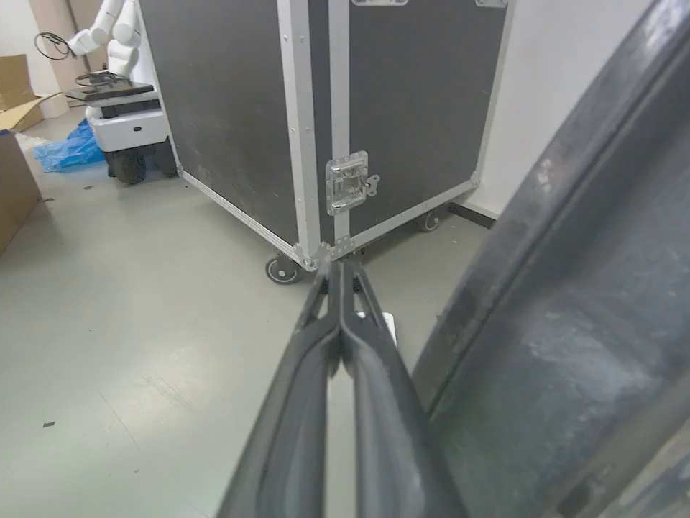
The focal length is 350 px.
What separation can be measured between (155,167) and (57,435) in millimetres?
1598

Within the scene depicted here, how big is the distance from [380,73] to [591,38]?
55.2cm

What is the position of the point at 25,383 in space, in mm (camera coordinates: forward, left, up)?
(773, 728, -285)

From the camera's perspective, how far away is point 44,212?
1.57 m

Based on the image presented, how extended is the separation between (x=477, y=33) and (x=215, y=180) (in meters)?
0.83

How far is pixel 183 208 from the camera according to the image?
1501 millimetres

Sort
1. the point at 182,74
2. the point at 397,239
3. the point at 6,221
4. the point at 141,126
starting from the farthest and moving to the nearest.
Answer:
the point at 141,126
the point at 6,221
the point at 397,239
the point at 182,74

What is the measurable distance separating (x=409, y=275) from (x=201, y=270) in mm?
646

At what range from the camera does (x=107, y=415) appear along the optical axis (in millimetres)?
700

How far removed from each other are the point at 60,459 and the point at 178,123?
0.95 m

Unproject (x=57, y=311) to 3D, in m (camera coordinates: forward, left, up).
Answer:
(0.977, 0.818, -0.151)

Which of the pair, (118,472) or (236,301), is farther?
(236,301)

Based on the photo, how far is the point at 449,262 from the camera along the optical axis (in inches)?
42.72

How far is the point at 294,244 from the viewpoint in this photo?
83.7cm

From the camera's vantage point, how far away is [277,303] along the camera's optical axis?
96.2cm

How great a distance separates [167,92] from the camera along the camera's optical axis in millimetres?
1082

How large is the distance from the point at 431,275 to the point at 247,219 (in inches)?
21.87

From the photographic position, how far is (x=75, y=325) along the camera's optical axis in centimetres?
92.8

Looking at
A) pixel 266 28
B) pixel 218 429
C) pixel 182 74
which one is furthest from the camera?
pixel 182 74

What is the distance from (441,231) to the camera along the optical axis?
4.086 ft

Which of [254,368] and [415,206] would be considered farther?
[415,206]

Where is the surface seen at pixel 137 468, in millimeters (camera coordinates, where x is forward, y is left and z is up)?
(613, 367, -371)

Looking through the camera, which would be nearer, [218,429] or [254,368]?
[218,429]
